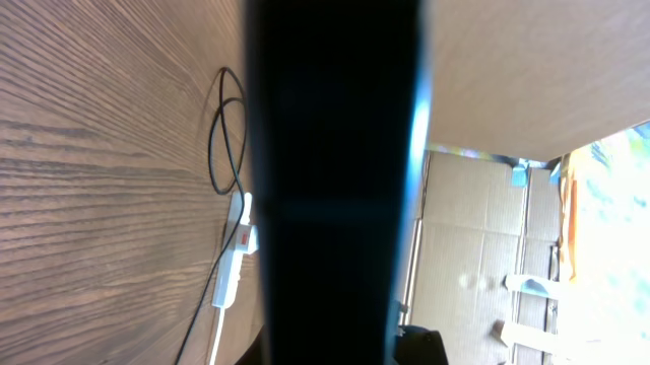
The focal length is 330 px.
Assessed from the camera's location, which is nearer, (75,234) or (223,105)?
(75,234)

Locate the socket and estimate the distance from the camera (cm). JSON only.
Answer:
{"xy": [236, 265], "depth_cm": 58.6}

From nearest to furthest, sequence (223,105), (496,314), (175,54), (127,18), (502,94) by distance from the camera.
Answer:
(127,18) < (175,54) < (223,105) < (502,94) < (496,314)

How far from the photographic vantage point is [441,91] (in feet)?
2.136

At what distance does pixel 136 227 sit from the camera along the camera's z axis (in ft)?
1.032

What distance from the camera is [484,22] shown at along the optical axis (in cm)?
44.6

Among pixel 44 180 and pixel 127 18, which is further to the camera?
pixel 127 18

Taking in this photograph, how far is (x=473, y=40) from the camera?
0.485 meters

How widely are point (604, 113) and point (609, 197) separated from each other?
0.501 m

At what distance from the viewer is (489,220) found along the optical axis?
38.12 inches

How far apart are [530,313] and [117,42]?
111.8cm

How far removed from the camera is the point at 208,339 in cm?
57.5

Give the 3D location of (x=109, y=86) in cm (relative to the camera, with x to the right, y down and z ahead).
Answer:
(-16.6, -7.4, 25.0)

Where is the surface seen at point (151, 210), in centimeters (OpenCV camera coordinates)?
(-17.8, 2.8, 33.6)

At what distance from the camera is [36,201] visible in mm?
204

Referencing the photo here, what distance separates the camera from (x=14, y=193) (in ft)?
0.622

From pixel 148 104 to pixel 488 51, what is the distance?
0.476 metres

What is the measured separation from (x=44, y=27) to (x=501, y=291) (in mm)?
1085
